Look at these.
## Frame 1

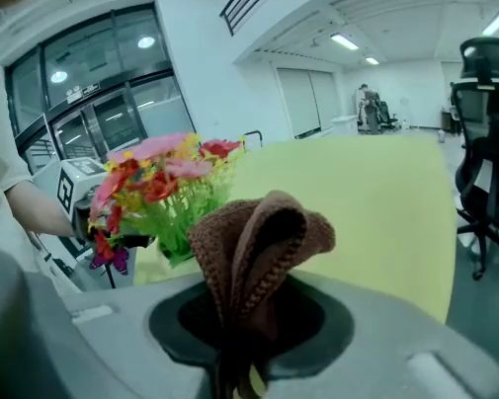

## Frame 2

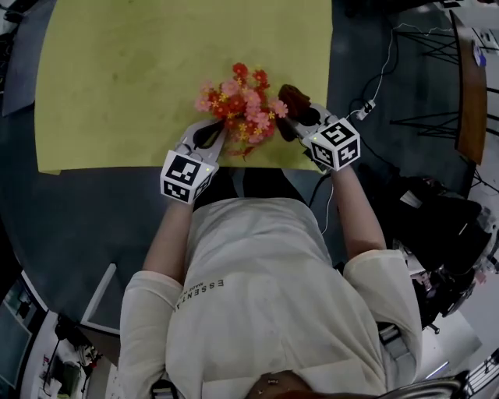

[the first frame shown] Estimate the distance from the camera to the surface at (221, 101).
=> approximately 2.68 m
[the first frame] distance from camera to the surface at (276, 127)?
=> approximately 3.51 m
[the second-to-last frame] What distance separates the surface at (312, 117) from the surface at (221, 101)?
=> approximately 3.28 m
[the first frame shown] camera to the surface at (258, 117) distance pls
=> approximately 3.18 m
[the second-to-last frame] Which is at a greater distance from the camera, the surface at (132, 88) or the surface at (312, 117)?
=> the surface at (312, 117)
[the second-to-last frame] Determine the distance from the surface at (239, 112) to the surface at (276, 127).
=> approximately 1.07 m
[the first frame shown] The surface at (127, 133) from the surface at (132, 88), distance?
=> approximately 0.90 m
